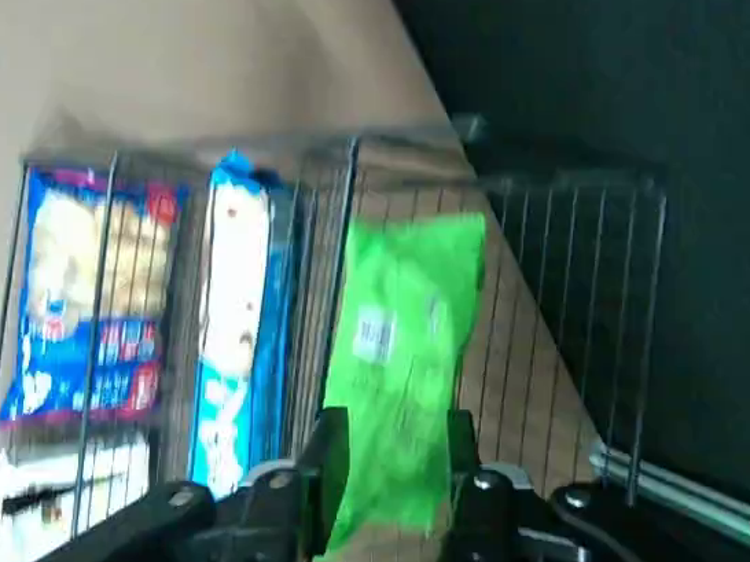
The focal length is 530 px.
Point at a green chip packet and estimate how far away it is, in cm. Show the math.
Position in the image: (404, 397)
Edges: (375, 522), (420, 219)
Size in pixels = sqrt((420 - 375)**2 + (522 - 219)**2) = 306 px
Real size ~ 10.8 cm
Depth = focal length * real size / size in pixels = 530 * 10.8 / 306 = 18.7 cm
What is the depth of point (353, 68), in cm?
60.1
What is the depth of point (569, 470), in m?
0.90
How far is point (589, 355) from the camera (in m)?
0.84
